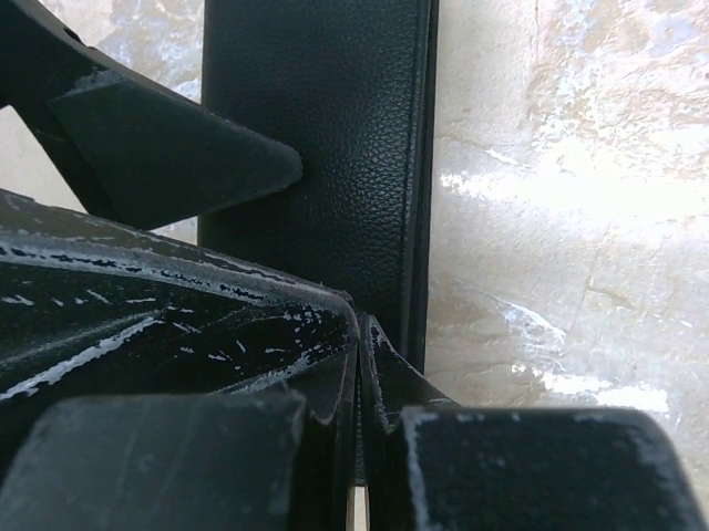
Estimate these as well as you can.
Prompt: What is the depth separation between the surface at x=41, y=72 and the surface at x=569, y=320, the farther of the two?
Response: 47 mm.

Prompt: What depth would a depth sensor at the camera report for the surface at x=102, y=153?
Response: 141 mm.

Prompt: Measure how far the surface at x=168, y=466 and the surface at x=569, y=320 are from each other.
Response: 174 mm.

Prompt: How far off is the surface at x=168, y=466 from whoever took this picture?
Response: 31 mm.

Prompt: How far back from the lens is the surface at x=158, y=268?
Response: 66 mm.

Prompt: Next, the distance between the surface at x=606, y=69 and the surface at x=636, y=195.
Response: 50 mm.

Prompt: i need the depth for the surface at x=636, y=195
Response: 166 mm.

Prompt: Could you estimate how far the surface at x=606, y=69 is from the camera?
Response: 166 mm.

